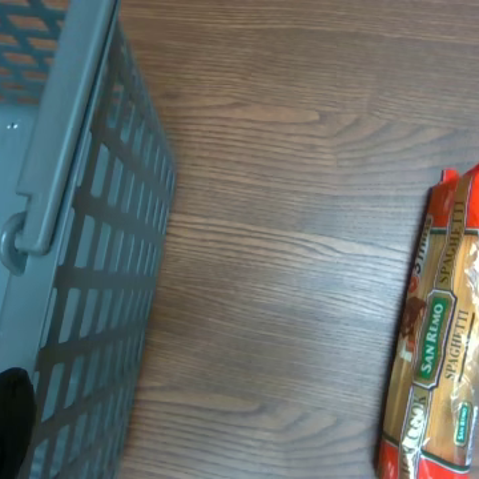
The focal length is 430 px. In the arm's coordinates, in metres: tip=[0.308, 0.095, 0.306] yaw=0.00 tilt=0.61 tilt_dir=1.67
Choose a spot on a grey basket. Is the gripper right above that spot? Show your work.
Grey basket: at (1, 172)
Spot straight below the gripper: (277, 327)
Offset right in the picture ≈ -0.283 m
Offset up in the picture ≈ 0.154 m
Picture right, in the arm's axes = (cos(yaw), sin(yaw)) = (cos(0.00), sin(0.00)) = (1.000, 0.000)
Picture up, in the arm's axes = (-sin(yaw), cos(yaw)) = (0.000, 1.000)
Move = offset right × picture right + offset up × picture up = -0.283 × (1.000, 0.000) + 0.154 × (0.000, 1.000) = (-0.283, 0.154) m
Target = tip + move = (0.308, 0.095) + (-0.283, 0.154) = (0.025, 0.249) m
Length of the move = √((-0.283)² + 0.154²) = 0.322 m
Lined up (within 0.02 m)? 0.322 ≥ 0.02, so no
